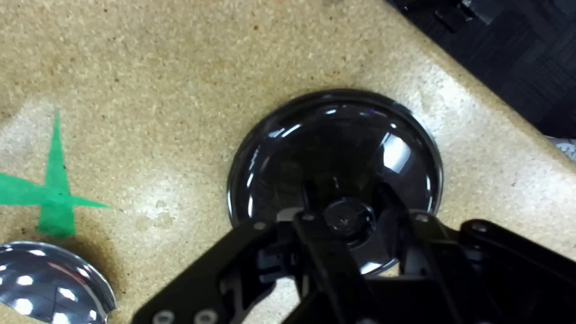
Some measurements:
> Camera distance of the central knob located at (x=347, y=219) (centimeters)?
15.5
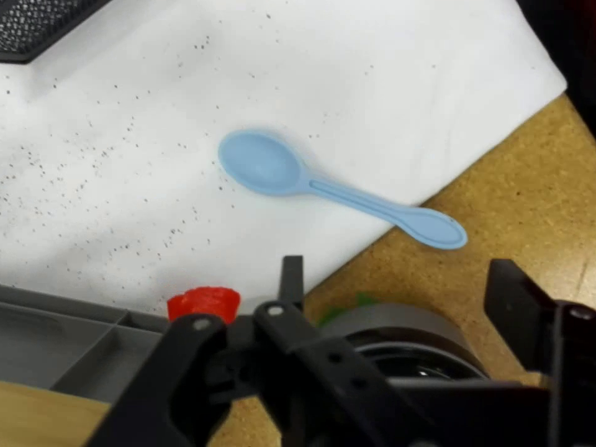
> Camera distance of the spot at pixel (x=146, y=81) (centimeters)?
26.2
